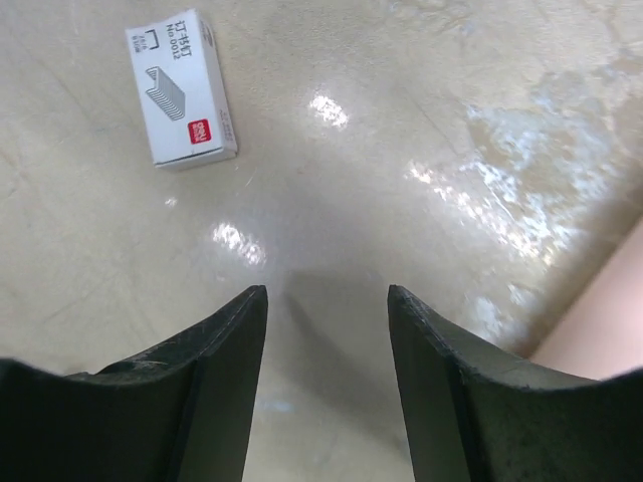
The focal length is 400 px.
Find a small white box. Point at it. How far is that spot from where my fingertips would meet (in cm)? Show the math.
Where the fingertips would meet: pixel (325, 294), depth: about 14.9 cm
Small white box: pixel (177, 72), depth: about 15.1 cm
Forward = object depth - fingertip depth = 15.1 - 14.9 = 0.2 cm
Right of the fingertips: about -5.7 cm
Down from the fingertips: about -8.5 cm
Total distance = sqrt(forward^2 + right^2 + down^2) = sqrt(0.2^2 + (-5.7)^2 + (-8.5)^2) = 10.2 cm
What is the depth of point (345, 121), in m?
0.160
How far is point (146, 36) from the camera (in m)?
0.150
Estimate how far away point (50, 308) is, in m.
0.184
